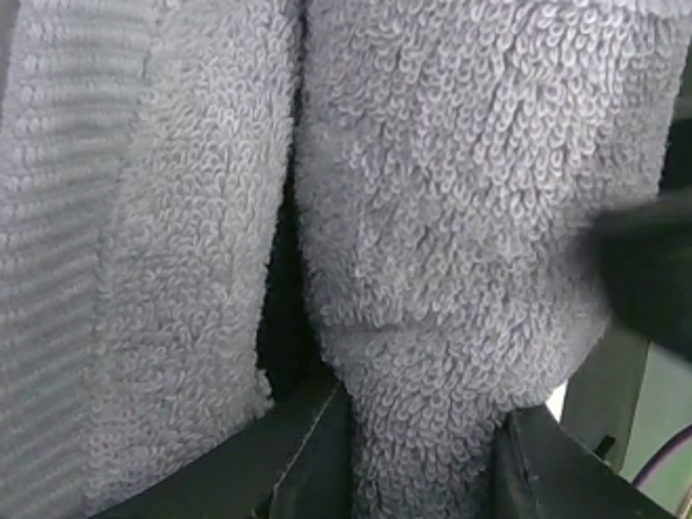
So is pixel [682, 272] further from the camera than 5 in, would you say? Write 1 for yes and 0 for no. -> 0
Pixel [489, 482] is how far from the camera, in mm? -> Roughly 118 mm from the viewpoint.
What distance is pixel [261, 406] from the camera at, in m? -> I'd estimate 0.124 m.
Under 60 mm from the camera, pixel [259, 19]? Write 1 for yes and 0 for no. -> 0
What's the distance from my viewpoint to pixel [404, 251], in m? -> 0.110 m, roughly.
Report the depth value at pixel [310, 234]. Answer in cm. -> Its depth is about 11.7 cm.
